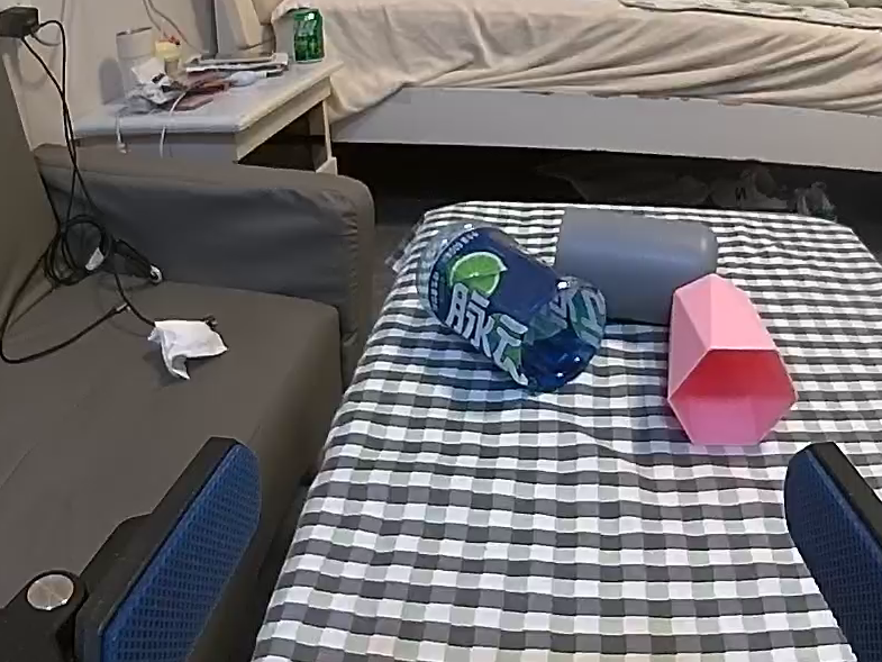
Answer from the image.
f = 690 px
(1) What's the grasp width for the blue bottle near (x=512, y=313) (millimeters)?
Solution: 64
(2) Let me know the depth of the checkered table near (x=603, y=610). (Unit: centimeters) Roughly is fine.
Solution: 26
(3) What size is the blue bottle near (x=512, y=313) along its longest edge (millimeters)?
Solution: 113
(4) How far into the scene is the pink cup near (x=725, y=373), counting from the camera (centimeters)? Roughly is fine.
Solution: 34
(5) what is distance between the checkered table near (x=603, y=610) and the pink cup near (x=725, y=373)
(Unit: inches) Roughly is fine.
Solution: 5
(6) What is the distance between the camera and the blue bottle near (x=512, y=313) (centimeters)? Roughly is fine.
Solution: 37
